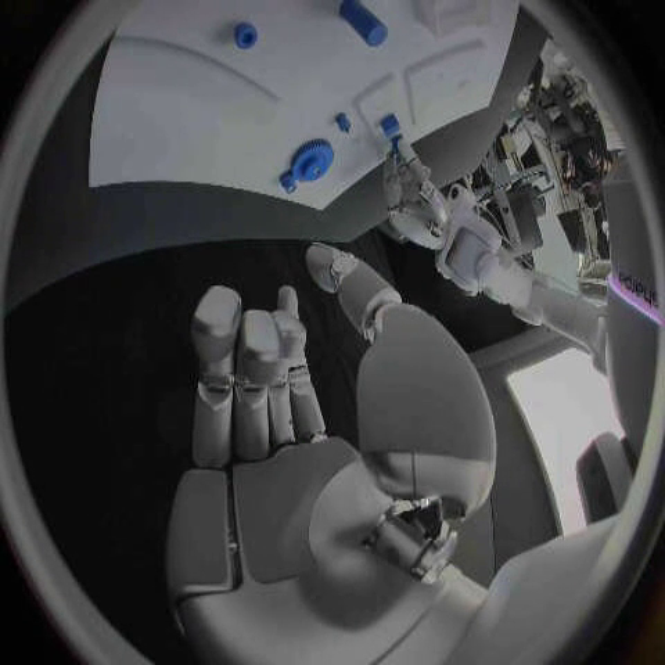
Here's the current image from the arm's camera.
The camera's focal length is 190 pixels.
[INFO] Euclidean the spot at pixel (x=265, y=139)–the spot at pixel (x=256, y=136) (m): 0.01
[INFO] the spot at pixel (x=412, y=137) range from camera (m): 0.24
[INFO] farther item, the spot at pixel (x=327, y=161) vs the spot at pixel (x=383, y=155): spot at pixel (x=383, y=155)
